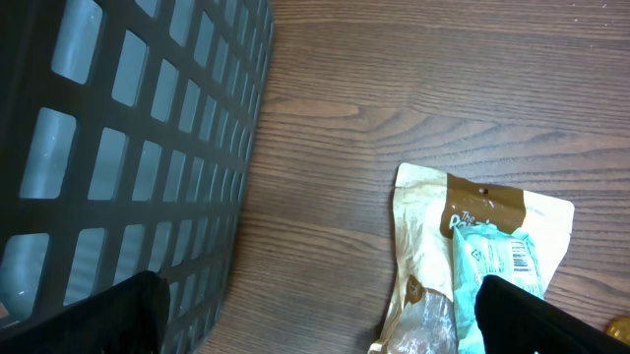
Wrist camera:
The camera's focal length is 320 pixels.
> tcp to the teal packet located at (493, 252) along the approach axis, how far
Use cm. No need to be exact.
13 centimetres
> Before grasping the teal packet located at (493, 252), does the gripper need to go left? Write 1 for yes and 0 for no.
0
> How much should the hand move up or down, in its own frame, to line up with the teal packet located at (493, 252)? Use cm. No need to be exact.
down: 9 centimetres
